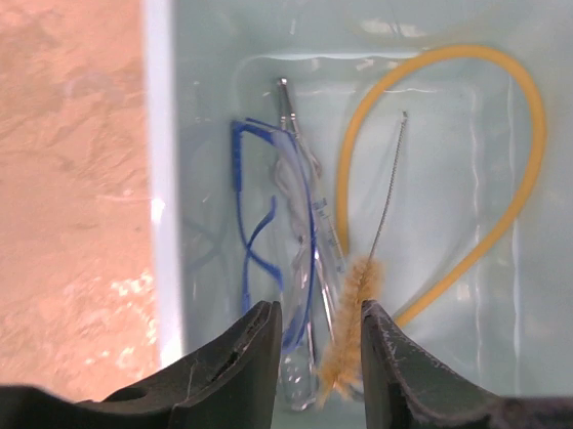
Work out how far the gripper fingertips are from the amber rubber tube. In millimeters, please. Approximately 199 mm
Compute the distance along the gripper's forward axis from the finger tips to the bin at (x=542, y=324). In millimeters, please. Approximately 58 mm
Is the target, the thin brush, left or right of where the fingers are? Right
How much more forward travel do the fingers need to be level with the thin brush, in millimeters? Approximately 88 mm
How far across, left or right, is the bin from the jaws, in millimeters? Right: 129 mm
